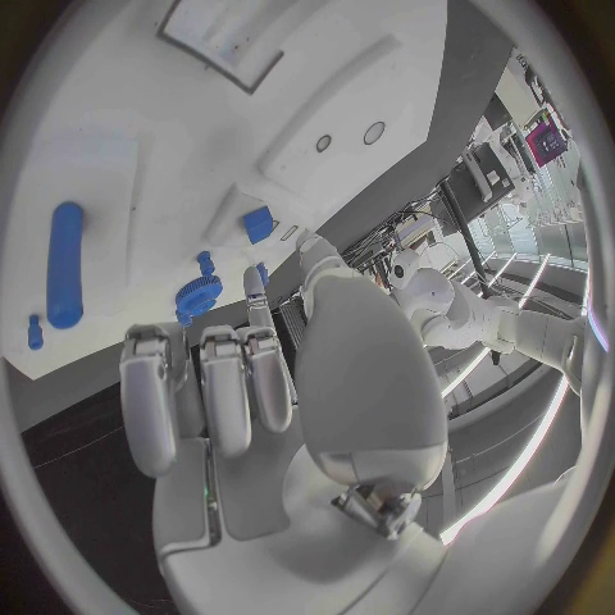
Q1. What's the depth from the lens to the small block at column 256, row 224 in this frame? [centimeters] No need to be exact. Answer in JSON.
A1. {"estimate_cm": 13}

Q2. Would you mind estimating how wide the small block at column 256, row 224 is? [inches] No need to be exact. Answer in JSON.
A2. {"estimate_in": 1}

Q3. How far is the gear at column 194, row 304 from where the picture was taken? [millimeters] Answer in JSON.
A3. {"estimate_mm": 181}

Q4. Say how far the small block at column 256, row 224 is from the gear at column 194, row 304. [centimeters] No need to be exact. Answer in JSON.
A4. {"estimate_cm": 12}

